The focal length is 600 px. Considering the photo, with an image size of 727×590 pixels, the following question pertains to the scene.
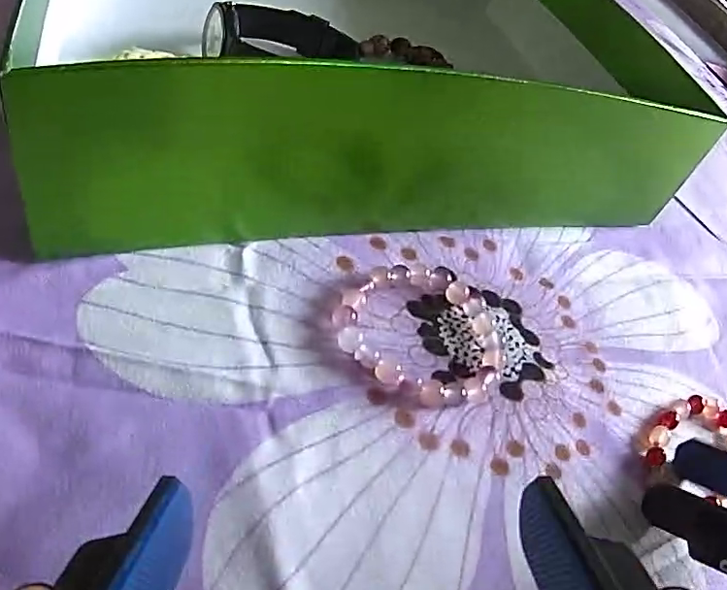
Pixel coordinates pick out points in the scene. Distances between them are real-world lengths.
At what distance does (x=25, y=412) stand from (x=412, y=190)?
0.468 ft

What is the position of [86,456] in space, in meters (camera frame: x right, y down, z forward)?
(-0.073, 0.042, 0.142)

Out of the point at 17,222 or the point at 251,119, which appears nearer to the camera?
the point at 251,119

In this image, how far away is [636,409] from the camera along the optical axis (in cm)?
20.5

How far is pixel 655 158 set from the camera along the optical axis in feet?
0.749

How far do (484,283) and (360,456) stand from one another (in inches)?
3.45

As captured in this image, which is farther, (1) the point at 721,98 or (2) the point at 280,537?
(1) the point at 721,98

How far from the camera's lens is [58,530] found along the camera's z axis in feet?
0.419

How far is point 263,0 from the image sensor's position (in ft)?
1.008

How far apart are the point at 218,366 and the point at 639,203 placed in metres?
0.201

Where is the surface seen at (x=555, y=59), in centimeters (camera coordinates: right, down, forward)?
(11.4, -14.1, 32.3)

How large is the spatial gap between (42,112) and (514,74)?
0.276 m

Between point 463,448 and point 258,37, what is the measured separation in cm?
21.4

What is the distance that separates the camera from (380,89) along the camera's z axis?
160 millimetres

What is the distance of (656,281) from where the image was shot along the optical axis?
0.254m

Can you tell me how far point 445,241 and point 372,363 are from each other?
0.219ft

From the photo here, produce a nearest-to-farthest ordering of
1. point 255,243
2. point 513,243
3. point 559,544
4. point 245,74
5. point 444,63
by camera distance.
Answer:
point 559,544
point 245,74
point 255,243
point 513,243
point 444,63

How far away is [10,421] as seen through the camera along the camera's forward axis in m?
0.140

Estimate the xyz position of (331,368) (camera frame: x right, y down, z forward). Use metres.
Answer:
(-0.010, 0.022, 0.180)

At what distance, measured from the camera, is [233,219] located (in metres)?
0.188

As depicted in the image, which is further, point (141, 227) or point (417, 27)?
point (417, 27)

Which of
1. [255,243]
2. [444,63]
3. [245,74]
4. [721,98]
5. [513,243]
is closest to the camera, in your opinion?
[245,74]

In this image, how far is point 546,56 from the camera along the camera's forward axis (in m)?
0.330
